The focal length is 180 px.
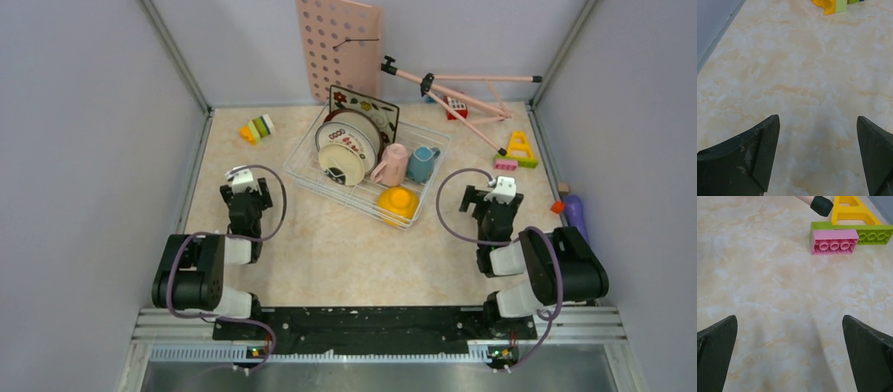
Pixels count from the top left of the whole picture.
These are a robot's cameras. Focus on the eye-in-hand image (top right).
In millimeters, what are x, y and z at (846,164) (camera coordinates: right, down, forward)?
(56, 73, 186)

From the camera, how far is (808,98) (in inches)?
9.10

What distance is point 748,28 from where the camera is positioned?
31.2 cm

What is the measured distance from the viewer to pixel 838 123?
0.209 m

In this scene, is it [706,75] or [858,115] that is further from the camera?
[706,75]

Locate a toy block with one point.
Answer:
(836, 5)

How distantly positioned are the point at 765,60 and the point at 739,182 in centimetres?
21.6

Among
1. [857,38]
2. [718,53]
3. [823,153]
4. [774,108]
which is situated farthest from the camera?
[718,53]

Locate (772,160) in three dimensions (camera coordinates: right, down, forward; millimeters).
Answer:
(-16, 45, 130)

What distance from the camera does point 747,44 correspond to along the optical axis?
29.4 centimetres

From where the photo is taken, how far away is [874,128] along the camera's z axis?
0.106 m

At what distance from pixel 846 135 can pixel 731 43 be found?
0.232 metres

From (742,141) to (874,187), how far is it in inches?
3.09

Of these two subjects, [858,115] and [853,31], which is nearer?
[858,115]

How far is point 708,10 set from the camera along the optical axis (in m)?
0.351

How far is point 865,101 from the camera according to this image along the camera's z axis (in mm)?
215

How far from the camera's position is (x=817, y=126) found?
21.2 cm

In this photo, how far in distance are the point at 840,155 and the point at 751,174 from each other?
0.415ft
